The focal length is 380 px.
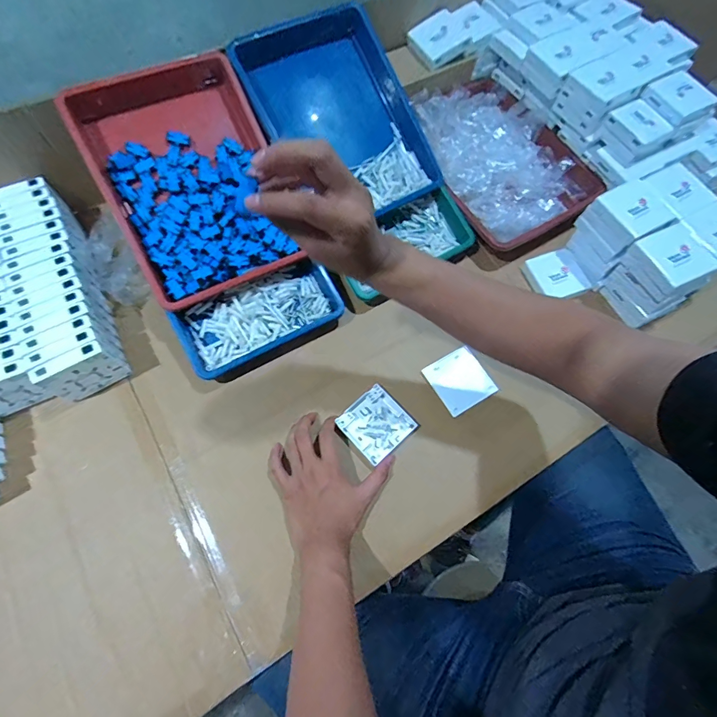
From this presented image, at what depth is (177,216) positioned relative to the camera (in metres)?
0.554

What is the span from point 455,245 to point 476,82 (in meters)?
0.333

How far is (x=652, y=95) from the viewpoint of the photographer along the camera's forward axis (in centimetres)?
62.7

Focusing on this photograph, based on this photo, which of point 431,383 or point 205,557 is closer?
point 205,557

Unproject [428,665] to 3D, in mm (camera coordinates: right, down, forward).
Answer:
(81, 353, 443)

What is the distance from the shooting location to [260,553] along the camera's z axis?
1.630 feet

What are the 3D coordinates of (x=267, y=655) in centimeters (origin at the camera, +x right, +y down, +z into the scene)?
(-10.8, 35.3, 45.6)

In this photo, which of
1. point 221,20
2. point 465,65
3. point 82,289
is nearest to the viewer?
point 82,289

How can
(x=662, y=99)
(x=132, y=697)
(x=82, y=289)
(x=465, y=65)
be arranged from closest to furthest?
1. (x=132, y=697)
2. (x=82, y=289)
3. (x=662, y=99)
4. (x=465, y=65)

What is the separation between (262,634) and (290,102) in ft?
2.483

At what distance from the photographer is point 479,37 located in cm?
70.9

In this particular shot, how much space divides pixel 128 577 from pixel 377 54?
83.1 cm

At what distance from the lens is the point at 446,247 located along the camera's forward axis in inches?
26.34

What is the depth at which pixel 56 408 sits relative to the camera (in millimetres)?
546

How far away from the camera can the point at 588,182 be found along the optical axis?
69.1cm

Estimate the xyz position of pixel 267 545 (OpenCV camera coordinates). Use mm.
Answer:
(-119, 243, 500)

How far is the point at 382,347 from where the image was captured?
0.604 m

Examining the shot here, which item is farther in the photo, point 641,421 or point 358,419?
point 358,419

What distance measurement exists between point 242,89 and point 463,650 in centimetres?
78.8

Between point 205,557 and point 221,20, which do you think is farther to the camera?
point 221,20

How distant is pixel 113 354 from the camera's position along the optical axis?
1.765ft

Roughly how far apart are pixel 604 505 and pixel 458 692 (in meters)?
0.295

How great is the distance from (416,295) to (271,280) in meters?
0.289
